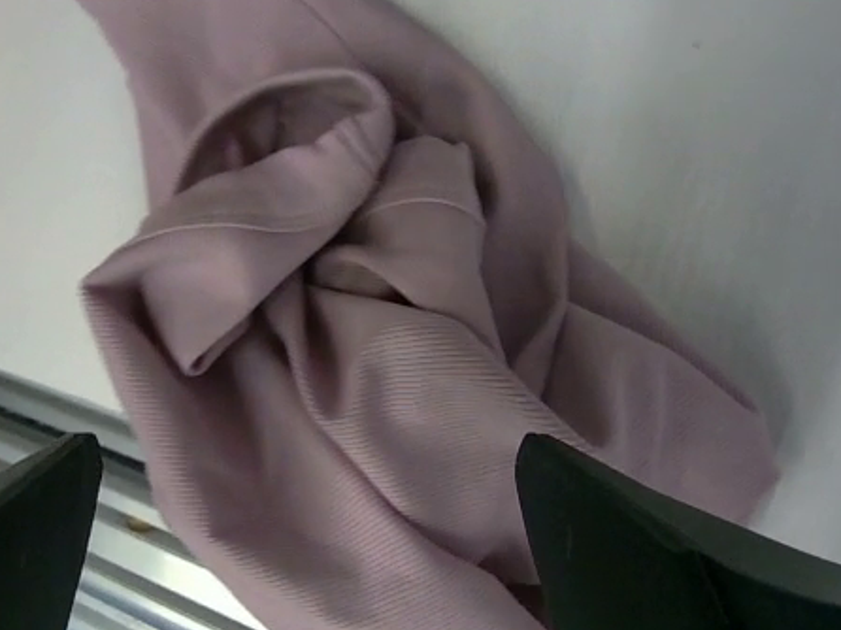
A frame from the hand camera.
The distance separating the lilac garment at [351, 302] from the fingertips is 0.08m.
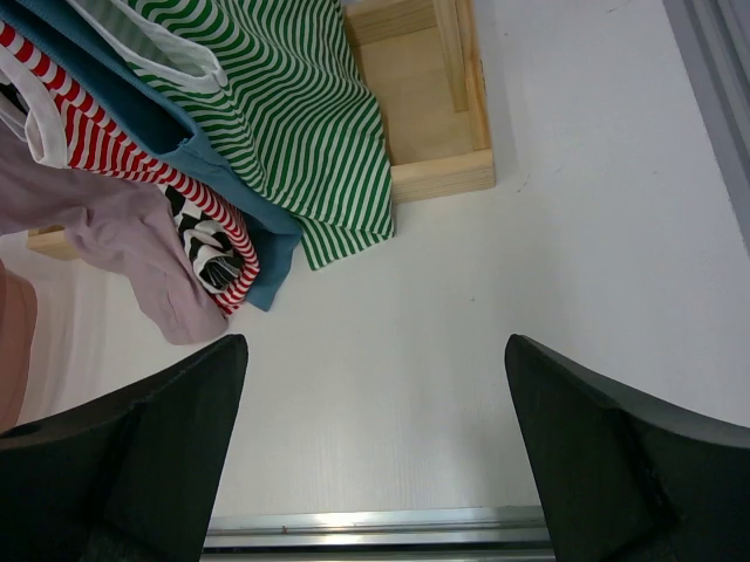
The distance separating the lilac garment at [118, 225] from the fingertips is 0.44m.
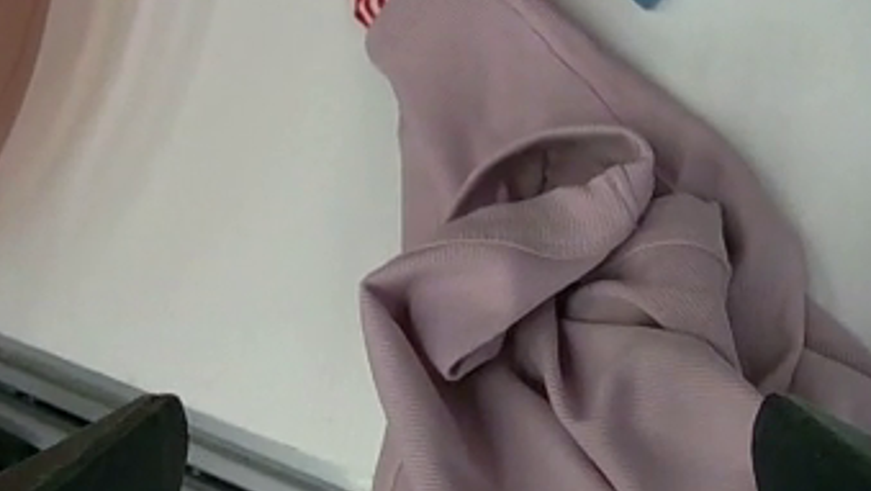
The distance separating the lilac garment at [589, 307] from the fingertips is 0.19m.
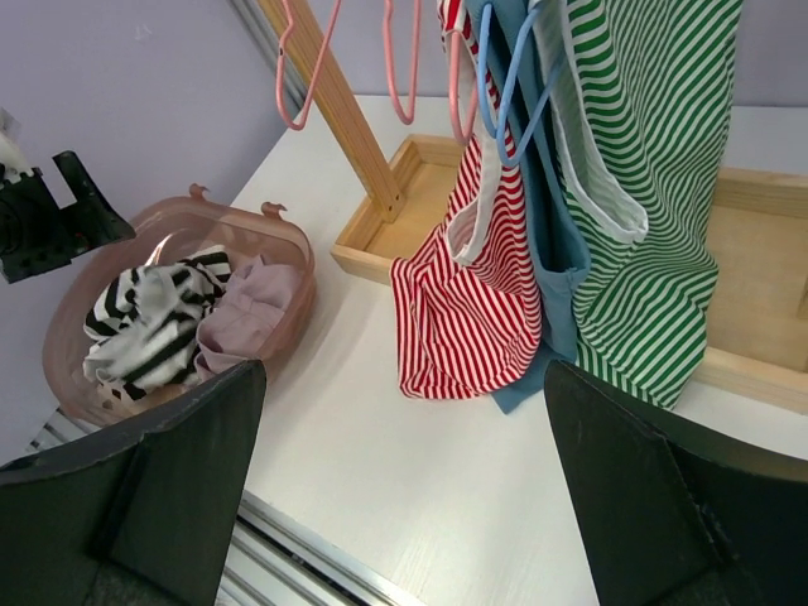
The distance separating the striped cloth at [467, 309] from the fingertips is 0.43m.
